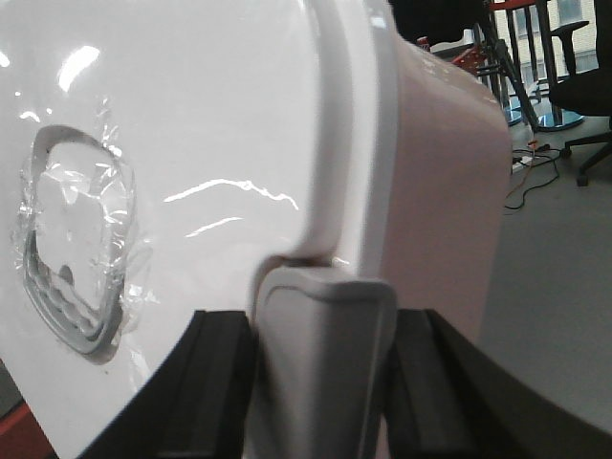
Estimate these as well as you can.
How far back from the lens is the point at (295, 359) in m? Leave out the unit.
0.098
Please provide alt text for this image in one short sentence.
A glossy white object with a grey ring fills the view before a gripper, with an office chair in the background.
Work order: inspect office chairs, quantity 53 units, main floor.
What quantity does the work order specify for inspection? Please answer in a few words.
53 units
For this image, determine the depth of the point at pixel (191, 124). Give it in m. Leave out the unit.
0.175
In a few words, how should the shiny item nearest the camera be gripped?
Gently, to avoid denting its surface.
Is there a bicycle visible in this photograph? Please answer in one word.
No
